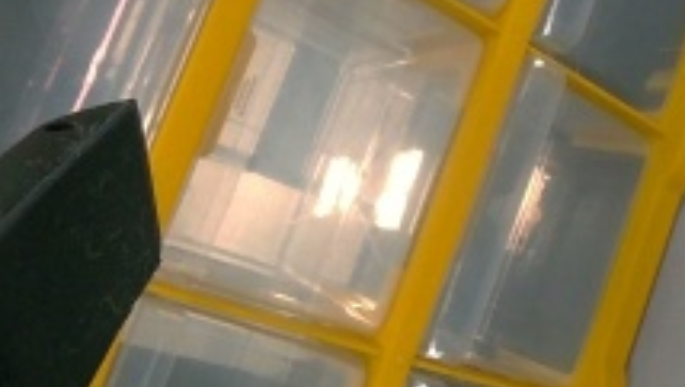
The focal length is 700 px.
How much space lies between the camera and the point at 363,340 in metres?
0.235

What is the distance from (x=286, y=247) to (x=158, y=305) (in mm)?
42

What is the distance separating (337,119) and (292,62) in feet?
0.078

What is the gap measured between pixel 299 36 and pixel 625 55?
13.9 cm

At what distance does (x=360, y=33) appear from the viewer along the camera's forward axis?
22.7 cm

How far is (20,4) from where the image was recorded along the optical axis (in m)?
0.190

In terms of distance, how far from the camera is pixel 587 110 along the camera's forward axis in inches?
10.44

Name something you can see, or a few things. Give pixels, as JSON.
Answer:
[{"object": "clear drawers", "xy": [331, 132]}]

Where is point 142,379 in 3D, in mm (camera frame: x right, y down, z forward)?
(-57, 54, 207)

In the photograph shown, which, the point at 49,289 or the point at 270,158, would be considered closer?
the point at 49,289

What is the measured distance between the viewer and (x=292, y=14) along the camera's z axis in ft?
0.706

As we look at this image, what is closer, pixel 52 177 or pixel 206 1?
pixel 52 177

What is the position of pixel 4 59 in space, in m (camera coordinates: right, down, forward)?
(-0.087, -0.035, 0.190)

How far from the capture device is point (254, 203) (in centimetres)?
21.8

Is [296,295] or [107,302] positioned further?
[296,295]

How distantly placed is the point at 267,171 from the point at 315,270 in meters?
0.036

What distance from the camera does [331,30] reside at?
0.222m

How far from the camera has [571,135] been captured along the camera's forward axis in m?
0.263
